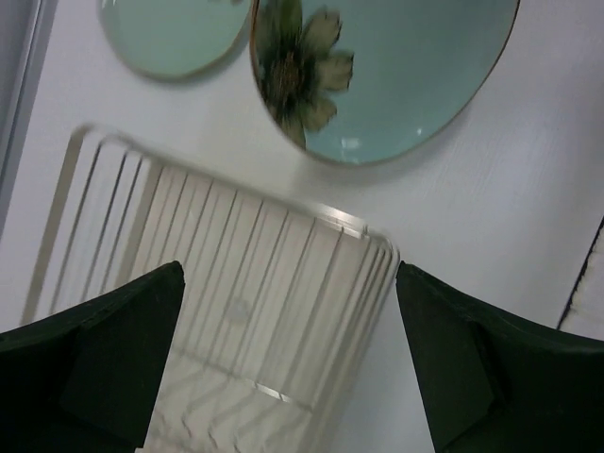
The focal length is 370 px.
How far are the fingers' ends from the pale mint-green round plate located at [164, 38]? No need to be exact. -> 0.43 m.
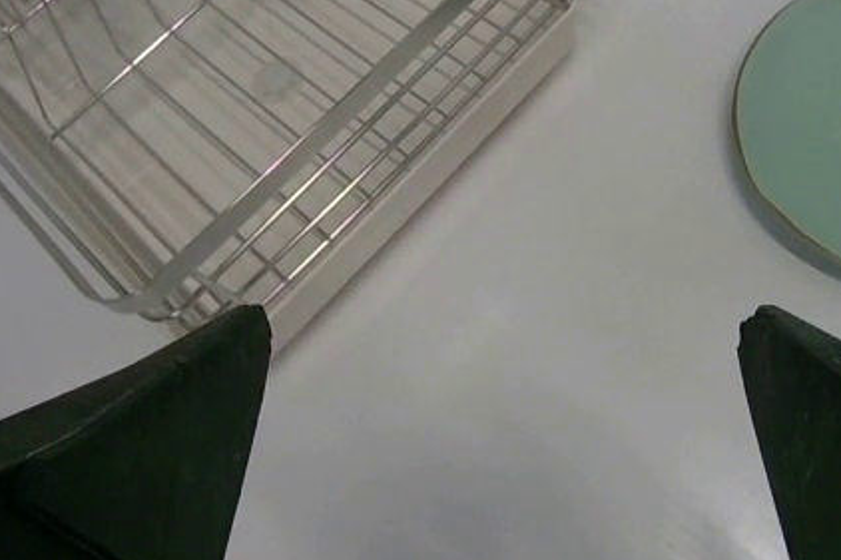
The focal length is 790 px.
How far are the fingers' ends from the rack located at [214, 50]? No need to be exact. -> 0.44 m.
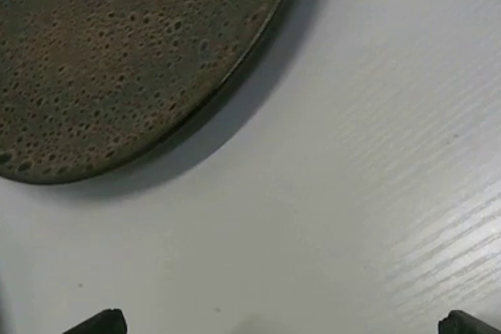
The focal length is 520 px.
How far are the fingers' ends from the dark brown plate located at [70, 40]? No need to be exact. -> 0.18 m.
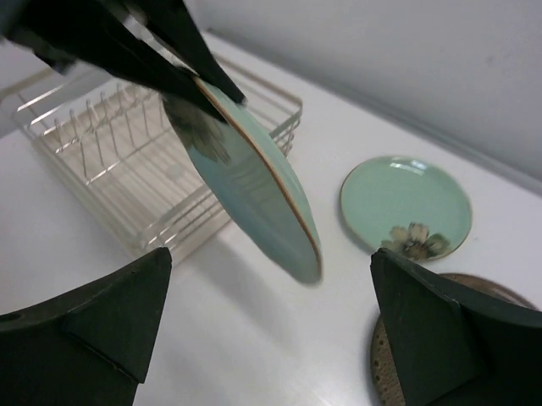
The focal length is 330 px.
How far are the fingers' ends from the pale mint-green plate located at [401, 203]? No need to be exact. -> 0.44 m.
